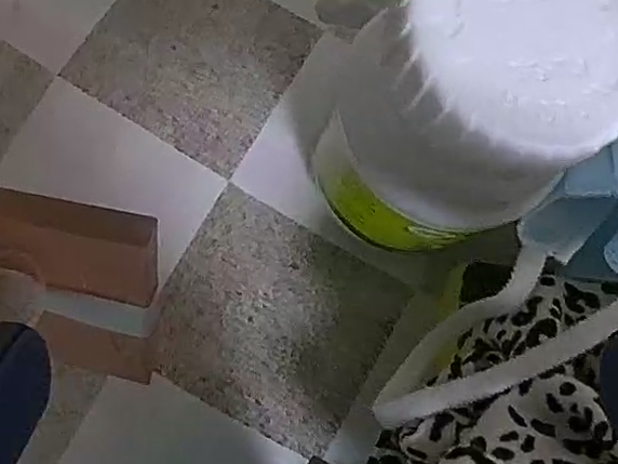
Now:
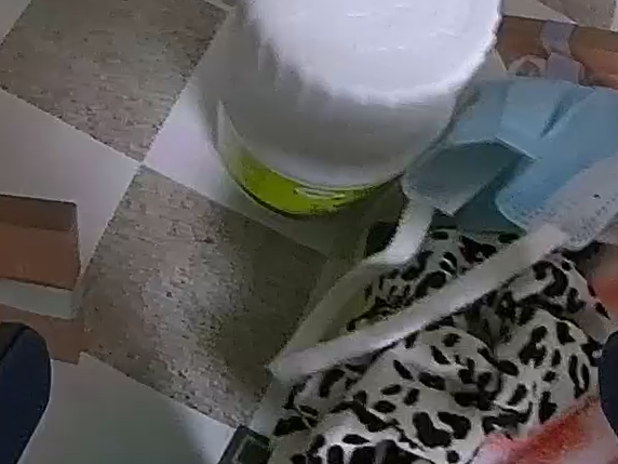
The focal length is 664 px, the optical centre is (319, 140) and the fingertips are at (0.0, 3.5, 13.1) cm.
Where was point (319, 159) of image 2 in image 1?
[437, 198]
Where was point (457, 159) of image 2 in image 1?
[573, 208]
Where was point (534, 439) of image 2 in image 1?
out of view
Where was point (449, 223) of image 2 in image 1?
[557, 270]
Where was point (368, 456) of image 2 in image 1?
out of view
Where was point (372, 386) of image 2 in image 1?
[490, 433]
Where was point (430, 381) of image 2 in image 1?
[542, 427]
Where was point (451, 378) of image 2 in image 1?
[561, 425]
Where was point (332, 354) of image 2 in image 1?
[444, 398]
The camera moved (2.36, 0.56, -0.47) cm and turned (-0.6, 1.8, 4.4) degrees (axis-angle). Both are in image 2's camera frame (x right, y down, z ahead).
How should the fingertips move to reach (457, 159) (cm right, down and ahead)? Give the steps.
Same point in image 1: (573, 208)
Lens distortion: too large to triangulate
Estimated depth: about 15.3 cm
Right of the camera = (x - centre x) * depth / focal length = (457 - 319) * 15.3 / 664 = 3.2 cm
Down from the camera = (y - centre y) * depth / focal length = (159 - 140) * 15.3 / 664 = 0.4 cm
From the fingertips = (right, down, depth) - fingertips = (3.2, 0.4, 15.3) - (0.0, 3.5, 13.1) = (3.2, -3.1, 2.2) cm
Would the fingertips close on that exact spot? no
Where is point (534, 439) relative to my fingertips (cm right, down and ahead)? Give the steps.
Same point in image 1: out of view, so can't triangulate
Estimated depth: about 14.2 cm
Right of the camera: about 5.1 cm
Down from the camera: about 7.2 cm
From the fingertips = (right, down, depth) - fingertips = (5.1, 7.2, 14.2) - (0.0, 3.5, 13.1) = (5.1, 3.7, 1.1) cm
Would the fingertips close on that exact spot? no
